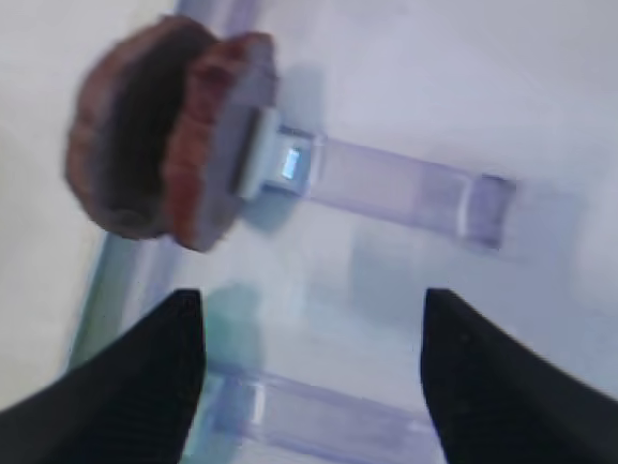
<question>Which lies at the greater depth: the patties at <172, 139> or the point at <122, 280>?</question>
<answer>The point at <122, 280> is farther.</answer>
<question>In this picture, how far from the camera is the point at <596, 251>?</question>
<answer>It's about 25.0 cm away.</answer>
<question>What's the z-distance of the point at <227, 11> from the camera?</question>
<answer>The depth is 26.2 cm.</answer>
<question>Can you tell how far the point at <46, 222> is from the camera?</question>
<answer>Around 27.8 cm.</answer>
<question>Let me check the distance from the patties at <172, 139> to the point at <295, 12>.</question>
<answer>roughly 12.5 cm</answer>
